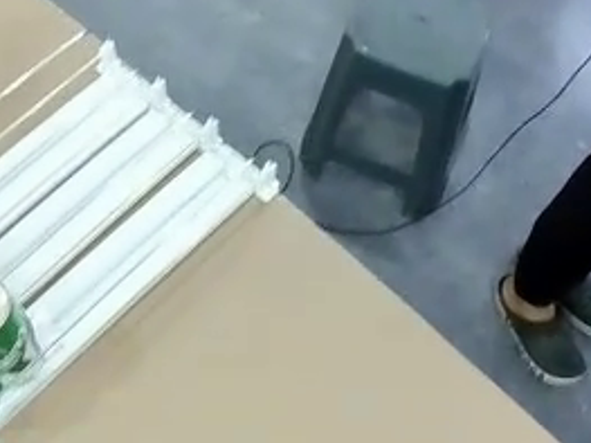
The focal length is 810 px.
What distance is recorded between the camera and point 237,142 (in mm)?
1888

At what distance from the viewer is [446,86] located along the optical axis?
4.831 feet

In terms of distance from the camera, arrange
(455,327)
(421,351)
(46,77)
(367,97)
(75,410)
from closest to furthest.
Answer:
(75,410) → (421,351) → (46,77) → (455,327) → (367,97)

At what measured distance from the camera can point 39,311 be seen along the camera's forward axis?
2.305 feet

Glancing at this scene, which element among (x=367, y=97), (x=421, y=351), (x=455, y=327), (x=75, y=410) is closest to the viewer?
(x=75, y=410)

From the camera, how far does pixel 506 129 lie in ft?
6.483

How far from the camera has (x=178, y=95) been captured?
6.355 feet

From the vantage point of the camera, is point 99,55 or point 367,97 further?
point 367,97

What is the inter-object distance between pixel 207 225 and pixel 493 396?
310 mm

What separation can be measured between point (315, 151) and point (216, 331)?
1.082 metres

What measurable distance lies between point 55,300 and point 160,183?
157 mm

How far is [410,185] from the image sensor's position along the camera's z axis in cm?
176.2

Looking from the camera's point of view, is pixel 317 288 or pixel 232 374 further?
pixel 317 288

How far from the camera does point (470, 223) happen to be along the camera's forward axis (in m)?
1.848

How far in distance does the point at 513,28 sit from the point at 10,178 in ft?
5.600

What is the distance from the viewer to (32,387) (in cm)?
66.9

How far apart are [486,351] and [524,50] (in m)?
0.866

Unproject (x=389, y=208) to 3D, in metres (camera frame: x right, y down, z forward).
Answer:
(0.216, -0.032, 1.834)

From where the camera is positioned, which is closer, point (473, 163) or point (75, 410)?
point (75, 410)

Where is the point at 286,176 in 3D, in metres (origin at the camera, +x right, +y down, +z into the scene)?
(-0.020, -0.103, 1.844)

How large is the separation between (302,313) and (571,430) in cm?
116.9

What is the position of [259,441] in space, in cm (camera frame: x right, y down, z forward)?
(-2.9, 18.7, 67.0)

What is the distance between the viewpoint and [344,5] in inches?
83.09
